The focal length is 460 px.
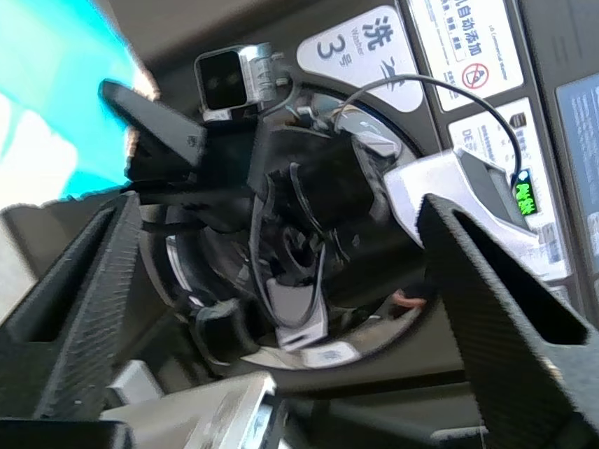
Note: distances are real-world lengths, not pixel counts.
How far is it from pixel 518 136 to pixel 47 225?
0.859 m

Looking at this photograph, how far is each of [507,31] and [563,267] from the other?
1.055 ft

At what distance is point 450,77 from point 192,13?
0.393 metres

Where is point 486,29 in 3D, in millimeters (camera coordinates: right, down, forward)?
(225, -238, 581)

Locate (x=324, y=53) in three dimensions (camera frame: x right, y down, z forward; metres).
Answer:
(0.033, -0.238, 0.639)

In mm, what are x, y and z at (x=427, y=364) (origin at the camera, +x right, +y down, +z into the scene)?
(220, 246, 823)

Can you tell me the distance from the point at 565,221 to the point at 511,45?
240 mm

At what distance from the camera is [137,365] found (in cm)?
52.6

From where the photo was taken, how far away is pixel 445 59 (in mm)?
603

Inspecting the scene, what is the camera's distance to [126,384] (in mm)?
500

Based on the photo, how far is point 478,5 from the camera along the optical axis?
57.6 centimetres

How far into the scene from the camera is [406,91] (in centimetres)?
62.7

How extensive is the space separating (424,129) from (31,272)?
85.5cm

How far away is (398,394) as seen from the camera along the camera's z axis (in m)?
0.868

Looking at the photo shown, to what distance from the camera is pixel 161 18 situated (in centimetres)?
69.8

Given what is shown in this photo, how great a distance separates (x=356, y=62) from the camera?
632 mm

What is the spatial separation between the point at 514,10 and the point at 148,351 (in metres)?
0.611

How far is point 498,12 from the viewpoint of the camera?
572 mm
